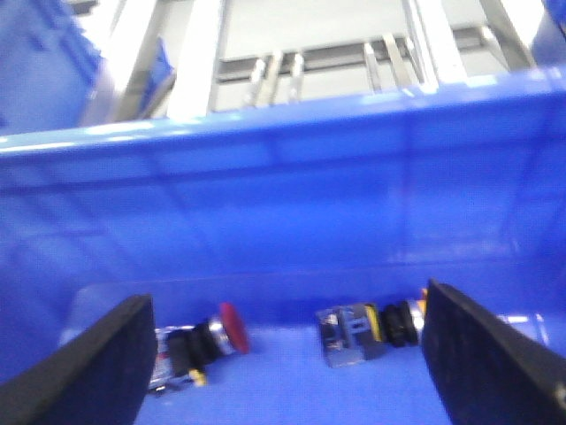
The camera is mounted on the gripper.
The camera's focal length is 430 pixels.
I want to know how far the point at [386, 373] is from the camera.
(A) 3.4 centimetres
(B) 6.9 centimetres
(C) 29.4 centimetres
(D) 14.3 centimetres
(C)
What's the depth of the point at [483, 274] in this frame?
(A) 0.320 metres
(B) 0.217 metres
(A)
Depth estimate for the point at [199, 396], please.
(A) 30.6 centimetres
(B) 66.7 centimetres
(A)
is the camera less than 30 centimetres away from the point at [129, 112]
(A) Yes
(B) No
(B)
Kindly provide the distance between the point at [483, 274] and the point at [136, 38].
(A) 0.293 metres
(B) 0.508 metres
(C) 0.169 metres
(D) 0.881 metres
(B)
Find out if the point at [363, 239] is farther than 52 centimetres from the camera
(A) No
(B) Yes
(A)
